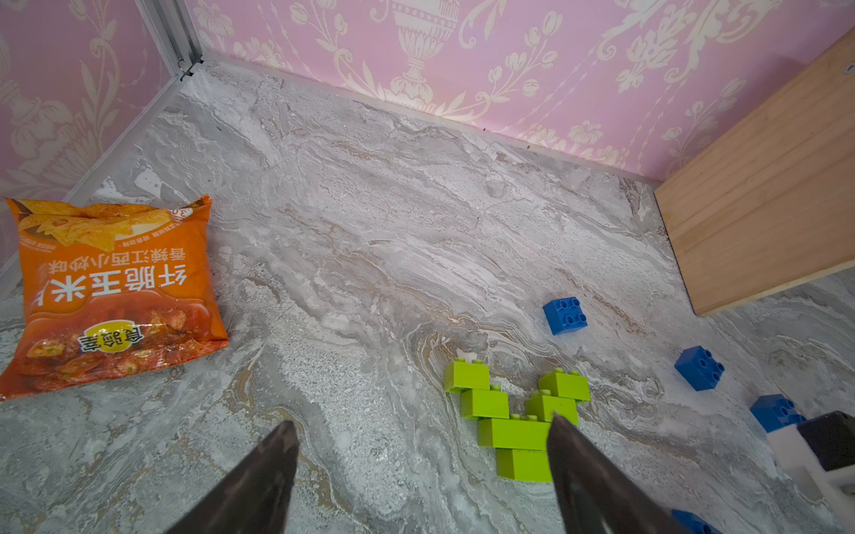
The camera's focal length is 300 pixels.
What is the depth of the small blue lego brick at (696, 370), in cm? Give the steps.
Actual span ≈ 3.6 cm
Edge pixels: (687, 380), (711, 357)
Span in the image = √((711 − 687)² + (380 − 357)²) = 33 px
Distance = focal length × actual span / span in the image = 300 × 3.6 / 33 = 32.7 cm
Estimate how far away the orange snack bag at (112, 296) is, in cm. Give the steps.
Actual span ≈ 12.6 cm
Edge pixels: (110, 205), (114, 378)
Span in the image = √((114 − 110)² + (378 − 205)²) = 173 px
Distance = focal length × actual span / span in the image = 300 × 12.6 / 173 = 21.8 cm
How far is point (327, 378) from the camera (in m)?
0.258
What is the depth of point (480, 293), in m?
0.330
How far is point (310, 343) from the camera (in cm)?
26.8
